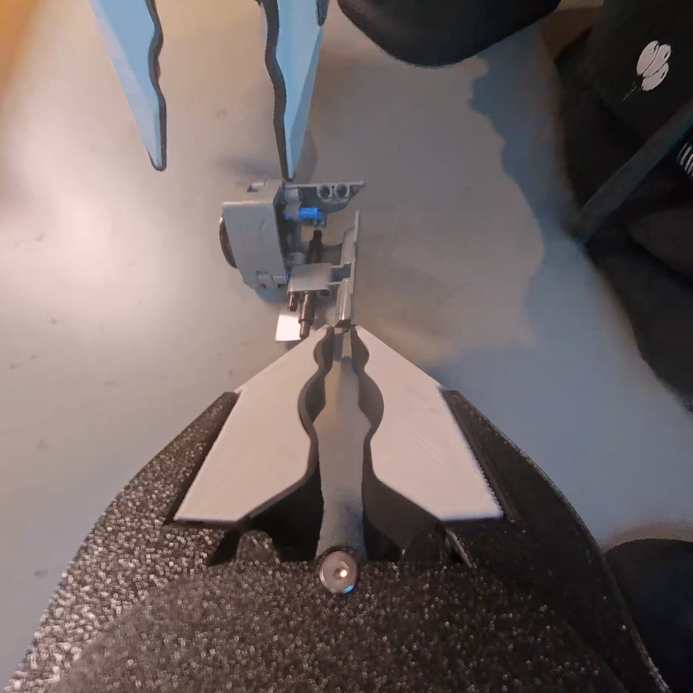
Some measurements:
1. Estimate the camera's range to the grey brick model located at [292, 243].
The camera is 17.1 cm from the grey brick model located at [292, 243].
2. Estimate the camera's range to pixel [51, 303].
The camera is 17.8 cm from pixel [51, 303].
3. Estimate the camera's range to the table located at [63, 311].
The camera is 17.6 cm from the table located at [63, 311].
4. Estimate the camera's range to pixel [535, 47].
The camera is 26.9 cm from pixel [535, 47].
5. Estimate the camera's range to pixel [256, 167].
The camera is 21.6 cm from pixel [256, 167].
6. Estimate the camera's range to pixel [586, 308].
The camera is 19.0 cm from pixel [586, 308].
